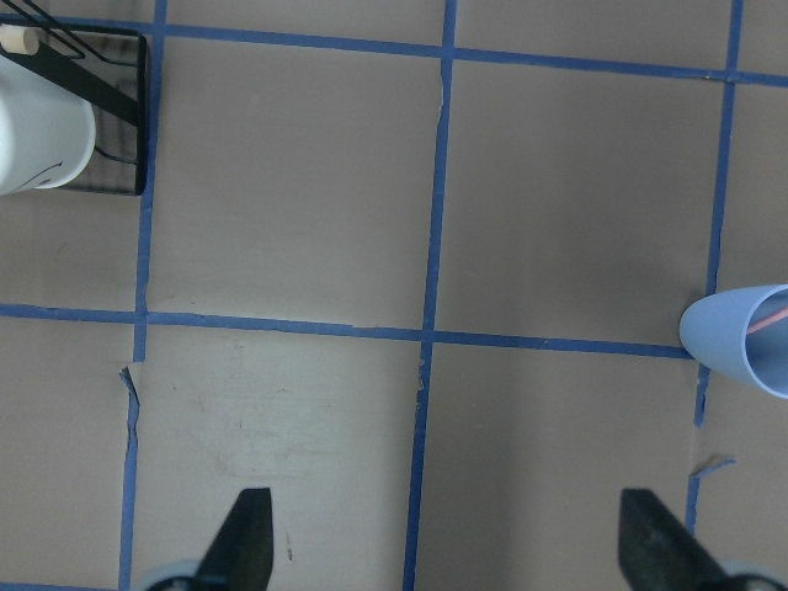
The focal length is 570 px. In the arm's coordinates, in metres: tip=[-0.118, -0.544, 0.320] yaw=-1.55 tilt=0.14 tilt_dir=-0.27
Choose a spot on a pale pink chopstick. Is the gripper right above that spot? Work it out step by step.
Pale pink chopstick: pixel (761, 325)
Going straight down, the gripper lands at: (400, 372)
Error right in the picture: about 0.267 m
Error up in the picture: about 0.036 m
Picture right, in the arm's axes = (cos(yaw), sin(yaw)) = (cos(-1.55), sin(-1.55)) = (0.021, -1.000)
Picture up, in the arm's axes = (-sin(yaw), cos(yaw)) = (1.000, 0.021)
Move = error right * picture right + error up * picture up = 0.267 * (0.021, -1.000) + 0.036 * (1.000, 0.021) = (0.042, -0.266) m
Target = tip + move = (-0.118, -0.544) + (0.042, -0.266) = (-0.076, -0.810) m
Distance to move = sqrt(0.042^2 + (-0.266)^2) = 0.269 m
Lined up (within 0.02 m)? 0.269 >= 0.02, so no
